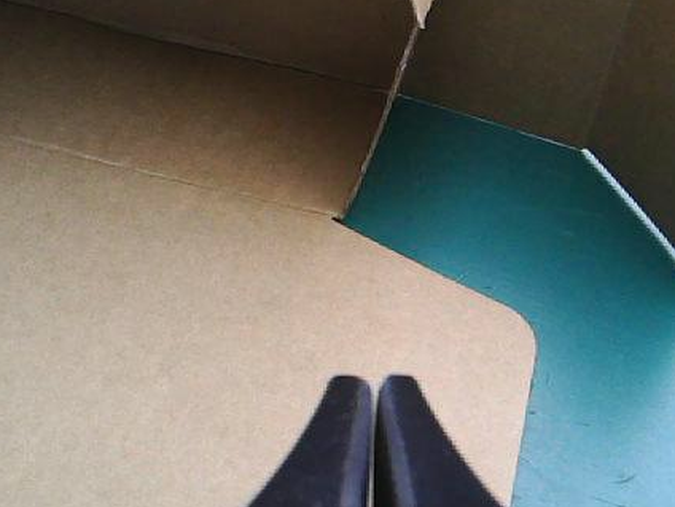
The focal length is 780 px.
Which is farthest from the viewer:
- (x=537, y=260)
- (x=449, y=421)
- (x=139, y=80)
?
(x=139, y=80)

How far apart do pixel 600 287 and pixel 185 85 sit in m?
0.222

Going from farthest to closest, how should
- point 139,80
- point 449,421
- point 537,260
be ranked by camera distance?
point 139,80
point 537,260
point 449,421

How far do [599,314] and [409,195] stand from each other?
9.9 cm

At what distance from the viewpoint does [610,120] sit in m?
0.350

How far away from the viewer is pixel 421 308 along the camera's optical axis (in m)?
0.322

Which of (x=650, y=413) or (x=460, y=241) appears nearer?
(x=650, y=413)

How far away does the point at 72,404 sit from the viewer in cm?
29.1

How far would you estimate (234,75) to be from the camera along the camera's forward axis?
400mm

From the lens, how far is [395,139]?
15.19 inches

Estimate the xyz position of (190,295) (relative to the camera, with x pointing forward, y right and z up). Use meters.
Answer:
(0.322, -0.060, -0.017)

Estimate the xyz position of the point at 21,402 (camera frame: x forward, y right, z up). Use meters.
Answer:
(0.292, -0.114, -0.053)

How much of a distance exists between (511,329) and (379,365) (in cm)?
5.7

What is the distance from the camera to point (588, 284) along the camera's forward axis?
13.12 inches

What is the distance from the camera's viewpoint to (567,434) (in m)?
0.291

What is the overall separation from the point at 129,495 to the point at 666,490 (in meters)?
0.186

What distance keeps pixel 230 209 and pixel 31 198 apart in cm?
8.7

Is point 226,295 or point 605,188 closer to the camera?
point 226,295

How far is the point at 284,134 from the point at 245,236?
0.063m

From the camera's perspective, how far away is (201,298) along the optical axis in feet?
1.053

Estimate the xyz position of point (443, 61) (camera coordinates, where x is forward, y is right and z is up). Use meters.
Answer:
(0.368, 0.050, 0.091)

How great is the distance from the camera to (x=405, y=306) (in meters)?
0.323

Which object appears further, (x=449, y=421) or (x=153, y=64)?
(x=153, y=64)
